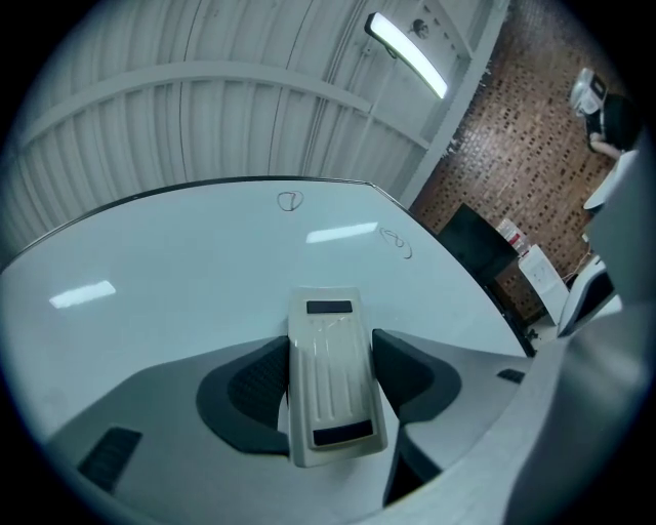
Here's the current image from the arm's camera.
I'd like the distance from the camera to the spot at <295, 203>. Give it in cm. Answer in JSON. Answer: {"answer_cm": 17.5}
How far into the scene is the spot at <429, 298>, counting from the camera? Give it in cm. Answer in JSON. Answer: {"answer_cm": 14.0}
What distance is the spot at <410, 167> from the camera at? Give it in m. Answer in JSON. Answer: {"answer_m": 1.798}
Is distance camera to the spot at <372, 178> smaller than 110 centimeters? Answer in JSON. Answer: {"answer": false}
